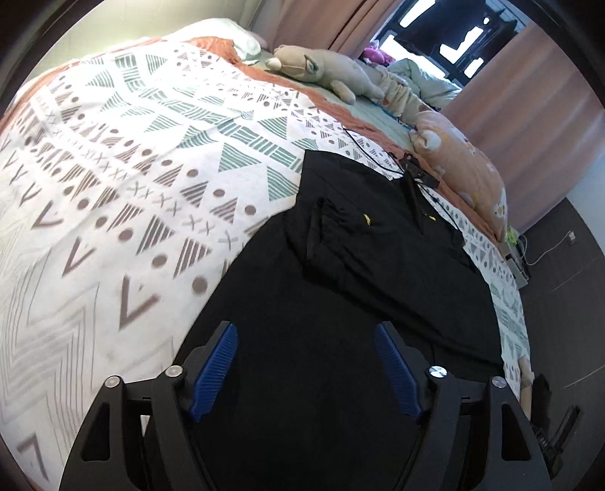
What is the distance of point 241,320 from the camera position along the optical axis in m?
0.18

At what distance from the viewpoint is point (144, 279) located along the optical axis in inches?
6.51

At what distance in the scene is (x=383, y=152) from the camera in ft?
1.98

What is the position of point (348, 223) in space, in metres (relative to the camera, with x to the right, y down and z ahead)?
(0.062, -0.054, 0.315)

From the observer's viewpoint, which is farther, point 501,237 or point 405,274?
point 501,237

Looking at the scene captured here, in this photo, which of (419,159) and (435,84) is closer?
(419,159)

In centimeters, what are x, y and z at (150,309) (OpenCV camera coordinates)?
(-12.5, 3.8, 15.7)

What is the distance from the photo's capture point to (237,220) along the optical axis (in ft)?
0.83

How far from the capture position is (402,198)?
1.480ft

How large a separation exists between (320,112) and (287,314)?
1.969ft

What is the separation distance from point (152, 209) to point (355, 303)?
0.797 feet

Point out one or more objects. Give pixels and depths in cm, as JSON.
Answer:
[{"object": "plush toy", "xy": [324, 69], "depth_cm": 74.5}, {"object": "patterned white bedspread", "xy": [114, 170], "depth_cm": 20.2}, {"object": "large black garment", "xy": [340, 286], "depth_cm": 25.4}, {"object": "orange pillow", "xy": [464, 170], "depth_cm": 76.4}]

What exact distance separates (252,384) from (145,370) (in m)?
0.09

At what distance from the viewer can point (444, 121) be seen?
2.738 feet

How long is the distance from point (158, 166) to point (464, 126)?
162.0 centimetres

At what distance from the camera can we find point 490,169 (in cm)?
79.3

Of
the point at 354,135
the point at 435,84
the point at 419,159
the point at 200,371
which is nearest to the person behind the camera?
the point at 200,371

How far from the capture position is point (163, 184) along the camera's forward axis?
0.23 meters
